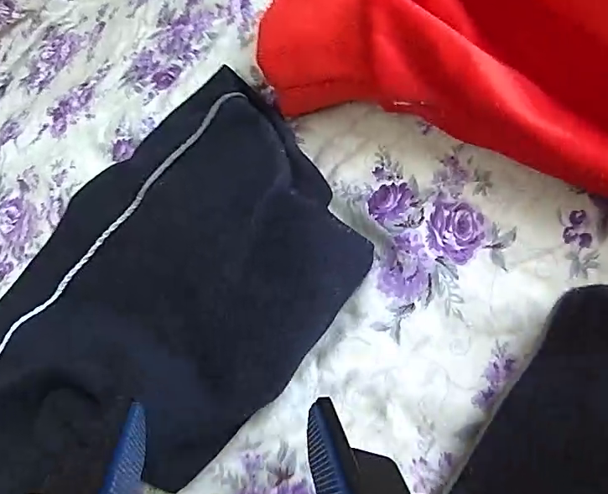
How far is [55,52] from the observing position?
1.167 ft

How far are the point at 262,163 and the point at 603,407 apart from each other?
137 mm

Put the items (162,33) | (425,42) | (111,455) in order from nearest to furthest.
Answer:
(111,455)
(425,42)
(162,33)

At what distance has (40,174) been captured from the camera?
286mm

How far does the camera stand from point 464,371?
134mm

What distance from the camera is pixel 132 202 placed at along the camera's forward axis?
0.724 ft

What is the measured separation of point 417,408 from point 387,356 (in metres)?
0.018

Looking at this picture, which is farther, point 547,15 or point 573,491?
point 547,15

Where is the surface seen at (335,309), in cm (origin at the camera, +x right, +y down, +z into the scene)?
(1.0, 1.9, 15.9)

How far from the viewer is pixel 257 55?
0.190m

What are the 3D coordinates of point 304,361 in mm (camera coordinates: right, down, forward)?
(0, 36, 160)

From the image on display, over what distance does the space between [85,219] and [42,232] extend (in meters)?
0.050

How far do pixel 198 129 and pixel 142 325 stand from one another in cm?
8.8

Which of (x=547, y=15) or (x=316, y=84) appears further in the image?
(x=316, y=84)

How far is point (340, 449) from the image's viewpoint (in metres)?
0.097

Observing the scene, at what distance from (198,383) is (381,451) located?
0.068m

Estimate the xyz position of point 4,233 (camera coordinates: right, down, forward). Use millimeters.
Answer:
(-187, -11, 287)

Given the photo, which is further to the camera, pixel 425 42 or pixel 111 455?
pixel 425 42

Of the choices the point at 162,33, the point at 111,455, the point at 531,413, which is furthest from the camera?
the point at 162,33

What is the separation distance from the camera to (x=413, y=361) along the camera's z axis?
5.61 inches

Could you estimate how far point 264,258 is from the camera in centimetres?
17.0

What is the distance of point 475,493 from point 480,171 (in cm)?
9.2

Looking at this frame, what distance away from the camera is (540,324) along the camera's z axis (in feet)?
0.420
